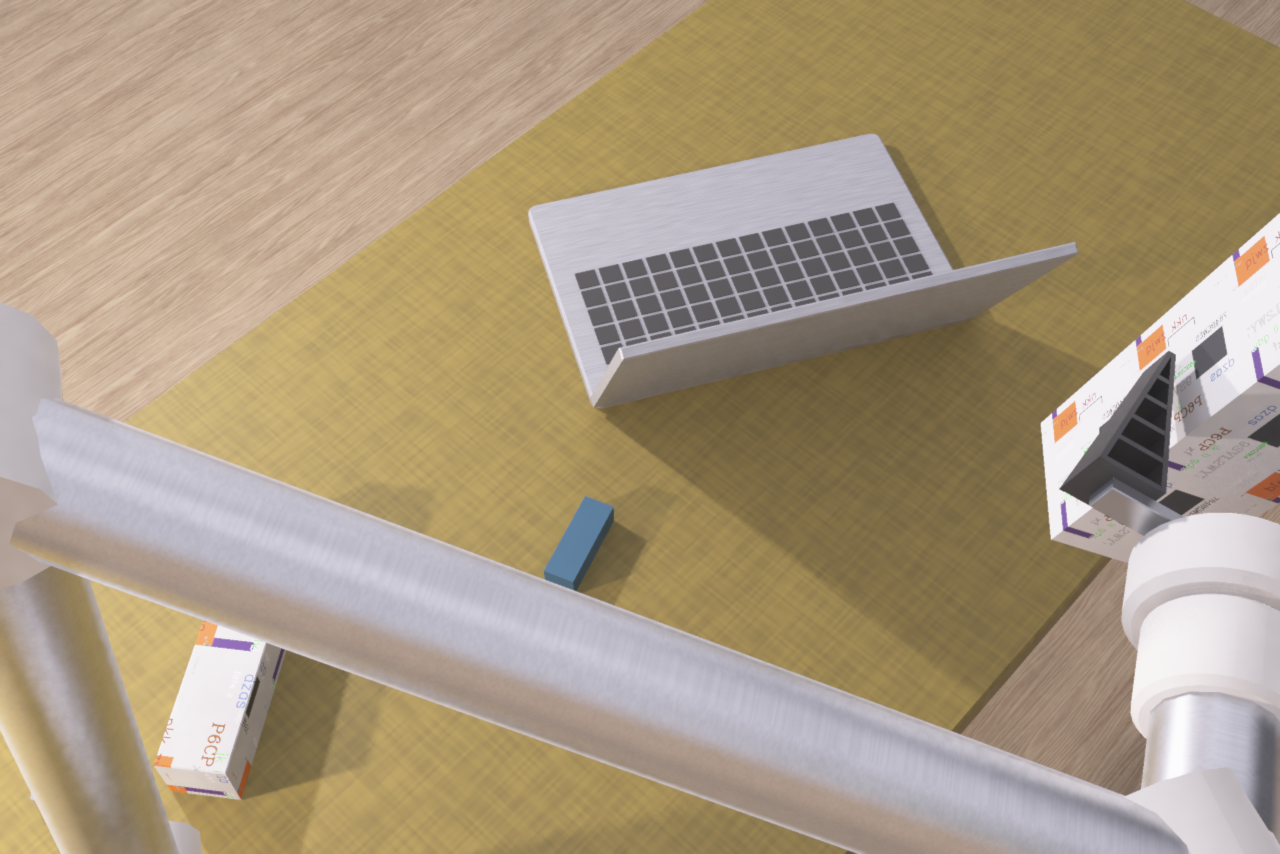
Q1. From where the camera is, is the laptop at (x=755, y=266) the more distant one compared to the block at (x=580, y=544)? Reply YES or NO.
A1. YES.

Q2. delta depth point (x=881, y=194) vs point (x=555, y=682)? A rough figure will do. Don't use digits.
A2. Seventy-three centimetres.

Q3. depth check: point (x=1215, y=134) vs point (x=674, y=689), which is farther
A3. Point (x=1215, y=134).

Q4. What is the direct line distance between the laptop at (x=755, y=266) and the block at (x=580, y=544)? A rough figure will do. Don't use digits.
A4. Twenty-eight centimetres.

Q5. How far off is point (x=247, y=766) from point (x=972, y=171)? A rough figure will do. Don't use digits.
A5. Seventy-three centimetres.

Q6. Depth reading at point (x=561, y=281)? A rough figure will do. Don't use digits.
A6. One hundred fourteen centimetres.

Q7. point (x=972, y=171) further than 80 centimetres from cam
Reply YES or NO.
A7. YES.

